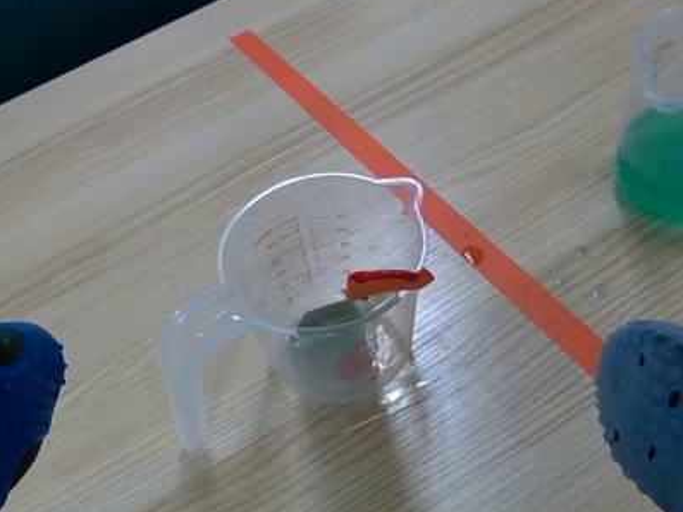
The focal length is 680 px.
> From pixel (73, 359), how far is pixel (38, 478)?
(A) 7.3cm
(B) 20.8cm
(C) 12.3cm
A
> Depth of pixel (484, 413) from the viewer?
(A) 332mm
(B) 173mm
A
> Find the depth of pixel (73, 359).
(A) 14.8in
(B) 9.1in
A
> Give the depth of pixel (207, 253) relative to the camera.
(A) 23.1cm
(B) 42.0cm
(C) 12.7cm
B
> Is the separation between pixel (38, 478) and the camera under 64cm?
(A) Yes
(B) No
A
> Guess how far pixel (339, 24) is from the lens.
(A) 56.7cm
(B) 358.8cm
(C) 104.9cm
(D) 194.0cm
A
